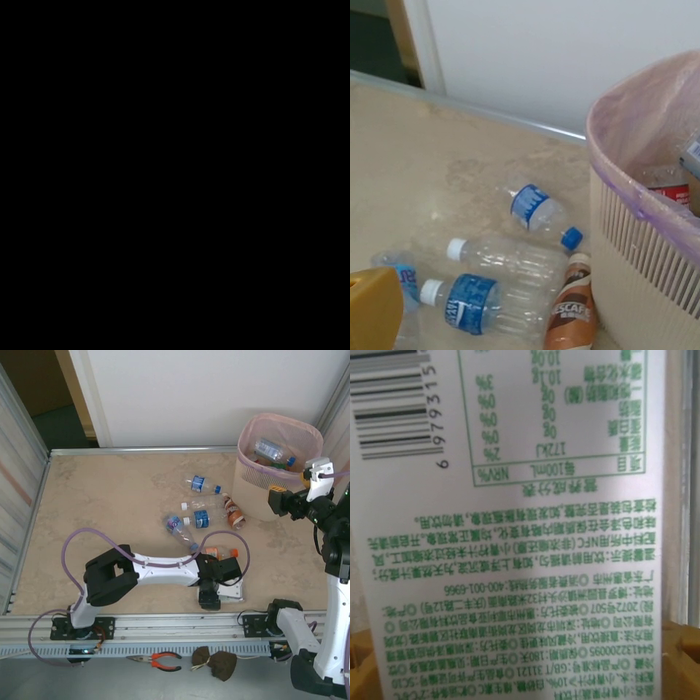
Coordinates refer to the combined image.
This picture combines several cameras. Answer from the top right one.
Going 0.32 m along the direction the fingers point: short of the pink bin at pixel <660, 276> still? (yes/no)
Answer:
No
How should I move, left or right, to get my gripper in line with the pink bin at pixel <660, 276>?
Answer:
Right
